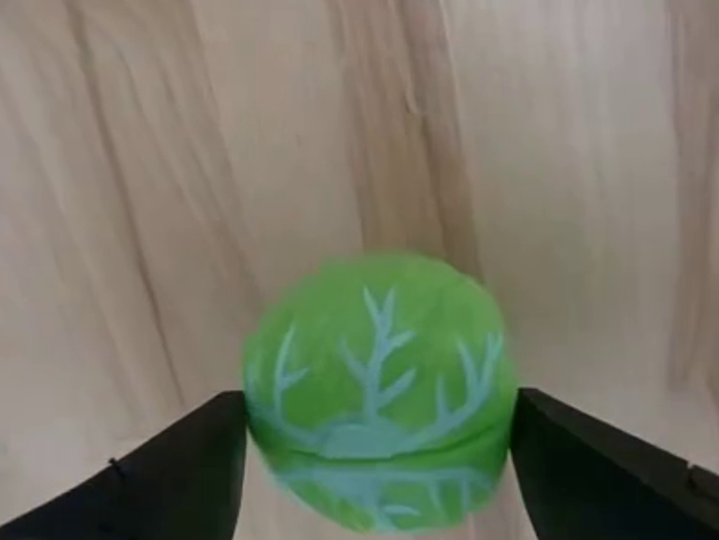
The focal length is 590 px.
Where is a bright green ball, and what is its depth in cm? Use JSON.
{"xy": [380, 380], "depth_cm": 9.2}
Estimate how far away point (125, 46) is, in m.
0.119
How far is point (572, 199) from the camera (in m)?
0.114
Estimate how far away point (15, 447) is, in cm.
15.4
